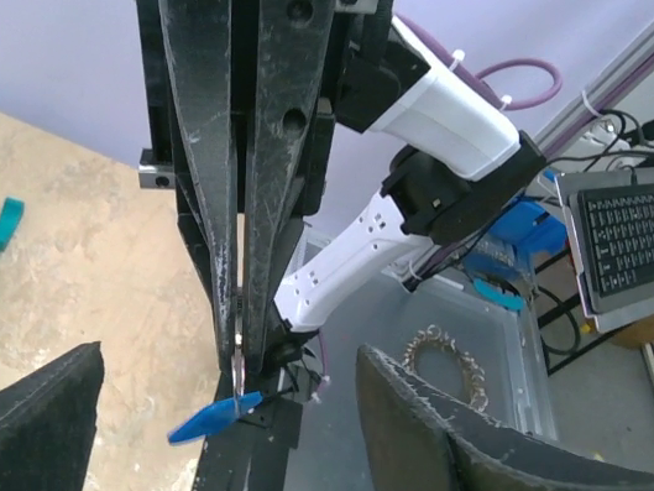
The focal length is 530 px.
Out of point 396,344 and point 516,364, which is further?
point 516,364

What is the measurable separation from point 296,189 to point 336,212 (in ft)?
2.43

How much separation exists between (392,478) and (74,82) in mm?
855

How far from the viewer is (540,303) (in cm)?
234.9

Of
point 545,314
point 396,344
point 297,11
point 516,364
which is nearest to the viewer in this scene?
point 297,11

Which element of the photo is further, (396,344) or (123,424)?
(396,344)

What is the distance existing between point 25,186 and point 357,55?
2.175 feet

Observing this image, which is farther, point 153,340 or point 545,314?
point 545,314

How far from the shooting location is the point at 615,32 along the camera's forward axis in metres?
0.69

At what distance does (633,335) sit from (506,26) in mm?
2523

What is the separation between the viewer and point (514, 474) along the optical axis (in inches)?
2.63

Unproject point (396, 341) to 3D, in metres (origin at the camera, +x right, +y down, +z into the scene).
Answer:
(0.112, 0.162, 0.905)

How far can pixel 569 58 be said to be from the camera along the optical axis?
71.4cm

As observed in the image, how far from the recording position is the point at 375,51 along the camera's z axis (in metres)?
0.28

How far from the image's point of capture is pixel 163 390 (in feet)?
2.19

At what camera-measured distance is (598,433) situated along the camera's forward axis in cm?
231.7

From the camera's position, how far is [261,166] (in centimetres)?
17.0

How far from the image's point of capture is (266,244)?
0.559 ft

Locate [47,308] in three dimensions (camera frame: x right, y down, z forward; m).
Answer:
(-0.367, 0.082, 0.653)

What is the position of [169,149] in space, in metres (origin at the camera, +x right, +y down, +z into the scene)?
(-0.065, -0.039, 0.212)

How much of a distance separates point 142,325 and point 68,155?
326 millimetres

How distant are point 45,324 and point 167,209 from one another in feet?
0.93

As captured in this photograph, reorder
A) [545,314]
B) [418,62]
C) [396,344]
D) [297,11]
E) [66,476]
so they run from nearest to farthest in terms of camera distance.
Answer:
1. [66,476]
2. [297,11]
3. [418,62]
4. [396,344]
5. [545,314]
